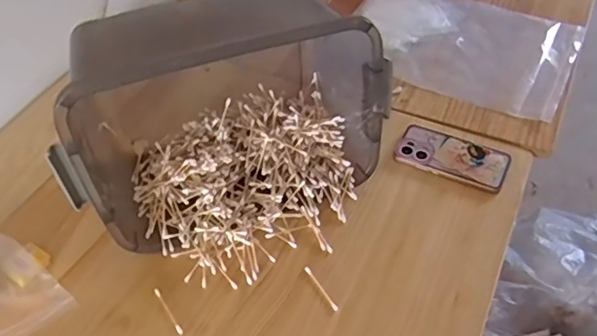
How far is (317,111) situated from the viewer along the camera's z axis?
2.618ft

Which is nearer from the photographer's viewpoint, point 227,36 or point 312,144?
point 227,36

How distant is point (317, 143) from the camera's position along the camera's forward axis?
30.51 inches

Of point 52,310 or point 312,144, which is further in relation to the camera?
point 312,144

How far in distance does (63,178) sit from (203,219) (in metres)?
0.17

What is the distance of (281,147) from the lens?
75.2 centimetres

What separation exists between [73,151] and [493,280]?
0.50 m

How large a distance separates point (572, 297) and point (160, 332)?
761mm

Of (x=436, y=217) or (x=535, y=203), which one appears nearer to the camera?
(x=436, y=217)

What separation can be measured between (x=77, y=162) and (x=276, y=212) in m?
0.25

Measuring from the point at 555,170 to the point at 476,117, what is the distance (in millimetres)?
684

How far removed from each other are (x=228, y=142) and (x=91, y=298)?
0.28 metres

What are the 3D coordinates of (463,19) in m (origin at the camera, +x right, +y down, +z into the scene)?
(0.318, -0.282, 1.035)

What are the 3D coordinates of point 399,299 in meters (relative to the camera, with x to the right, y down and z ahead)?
(0.125, 0.162, 0.628)

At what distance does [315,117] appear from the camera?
792mm

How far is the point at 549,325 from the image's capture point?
95.9 cm

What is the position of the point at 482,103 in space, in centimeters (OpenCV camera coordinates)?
(30.2, -10.3, 86.6)

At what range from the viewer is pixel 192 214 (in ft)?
2.32

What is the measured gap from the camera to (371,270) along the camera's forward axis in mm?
656

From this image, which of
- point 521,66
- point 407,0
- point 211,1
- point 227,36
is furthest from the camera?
point 407,0

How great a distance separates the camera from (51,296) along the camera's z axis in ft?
2.08

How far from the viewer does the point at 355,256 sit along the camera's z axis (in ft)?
2.21

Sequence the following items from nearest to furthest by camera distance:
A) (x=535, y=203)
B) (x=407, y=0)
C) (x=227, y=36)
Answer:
(x=227, y=36) → (x=407, y=0) → (x=535, y=203)
